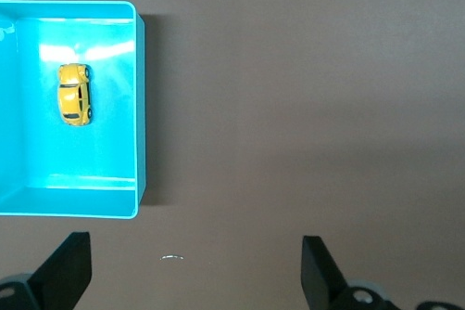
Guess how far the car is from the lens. Approximately 58.6 centimeters
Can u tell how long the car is Approximately 10.3 centimeters
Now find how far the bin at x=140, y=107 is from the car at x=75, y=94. Approximately 11.3 centimeters
